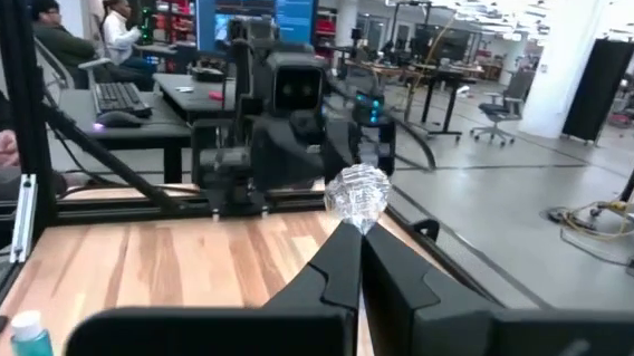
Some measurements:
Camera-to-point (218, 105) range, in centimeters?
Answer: 120.5 cm
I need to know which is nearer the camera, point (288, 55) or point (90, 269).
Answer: Point (288, 55)
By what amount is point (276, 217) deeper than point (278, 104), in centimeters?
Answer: 52.5 cm
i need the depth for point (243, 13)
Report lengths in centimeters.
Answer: 126.1 cm
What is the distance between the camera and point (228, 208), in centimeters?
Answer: 82.1 cm
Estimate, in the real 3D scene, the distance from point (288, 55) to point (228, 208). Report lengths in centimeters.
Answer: 54.3 cm
